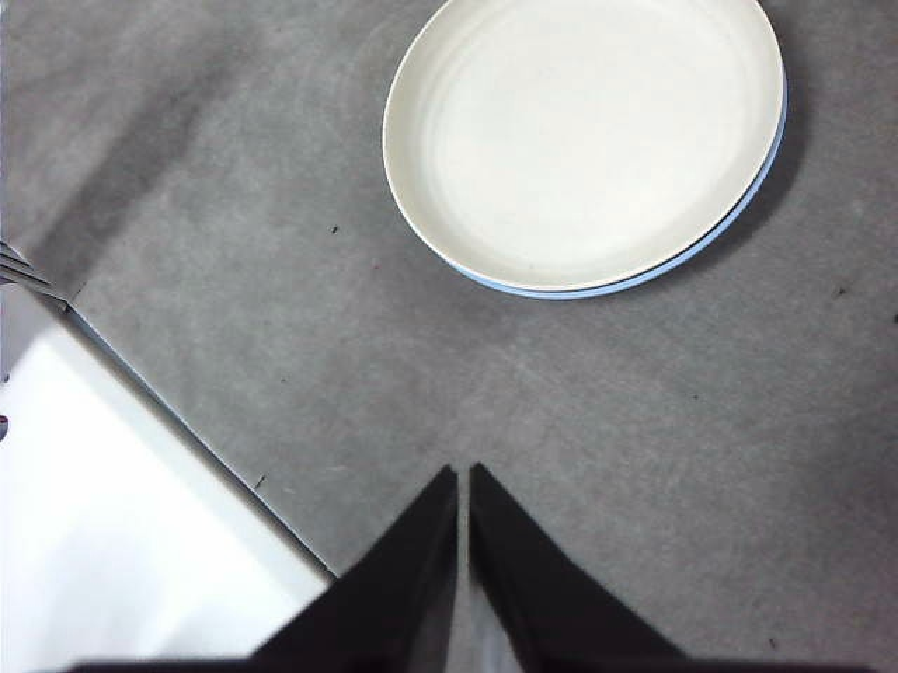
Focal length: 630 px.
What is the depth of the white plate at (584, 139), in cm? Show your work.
True span ≈ 20.7 cm
Edge pixels: (382, 150), (779, 150)
Apparent span = 779 − 382 = 397 px
Depth = focal length × true span ÷ apparent span = 630 × 20.7 ÷ 397 = 32.8 cm
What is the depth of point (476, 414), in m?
0.33
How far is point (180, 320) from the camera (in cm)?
42.0
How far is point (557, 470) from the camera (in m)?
0.31
